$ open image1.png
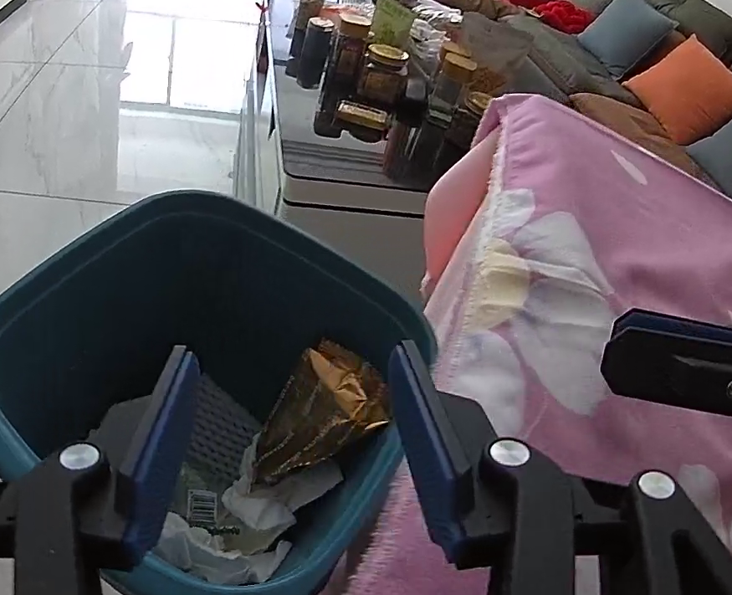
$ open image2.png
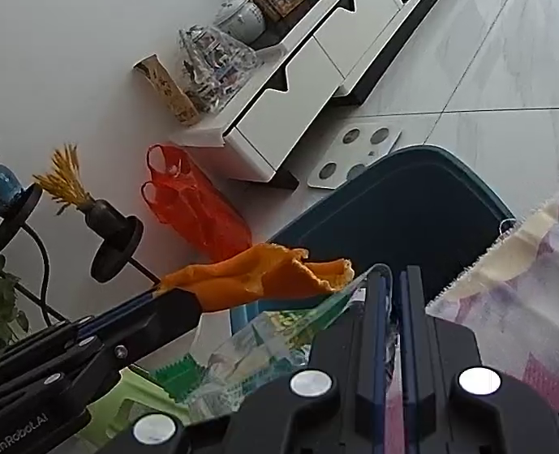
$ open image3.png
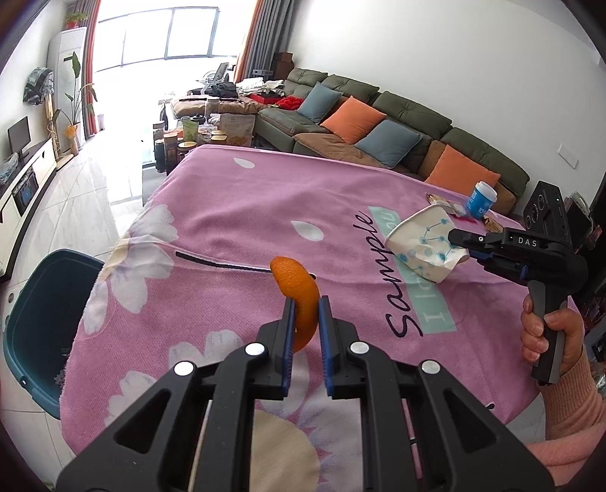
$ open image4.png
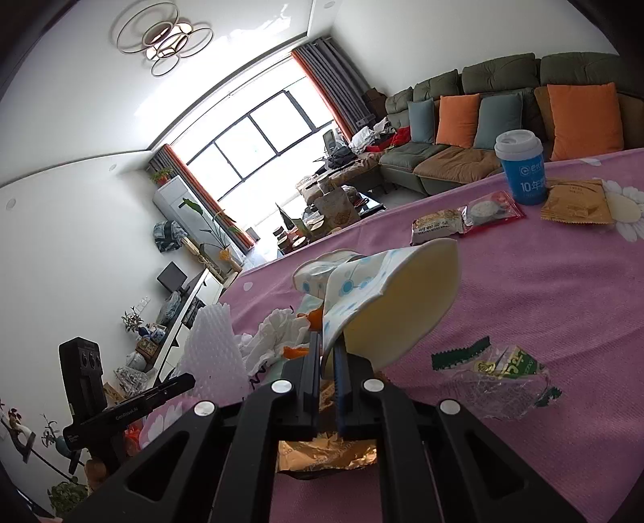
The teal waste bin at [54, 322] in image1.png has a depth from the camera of 215 millimeters.
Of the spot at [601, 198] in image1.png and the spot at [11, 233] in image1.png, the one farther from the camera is the spot at [11, 233] in image1.png.
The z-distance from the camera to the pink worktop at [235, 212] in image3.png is 214 millimeters.
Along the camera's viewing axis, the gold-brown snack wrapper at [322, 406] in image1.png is 281 millimeters out.
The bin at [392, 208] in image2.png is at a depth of 391 millimeters.
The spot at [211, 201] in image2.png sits 1571 millimeters from the camera.
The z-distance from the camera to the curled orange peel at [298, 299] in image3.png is 119 millimeters.
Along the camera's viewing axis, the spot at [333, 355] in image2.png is 96 millimeters out.
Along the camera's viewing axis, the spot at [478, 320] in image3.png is 193 millimeters out.
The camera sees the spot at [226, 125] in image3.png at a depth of 877 millimeters.
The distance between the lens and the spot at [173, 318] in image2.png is 224 millimeters.
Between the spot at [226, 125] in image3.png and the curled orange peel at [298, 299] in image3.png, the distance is 997 millimeters.
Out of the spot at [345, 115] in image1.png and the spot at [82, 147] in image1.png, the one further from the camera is the spot at [82, 147] in image1.png.
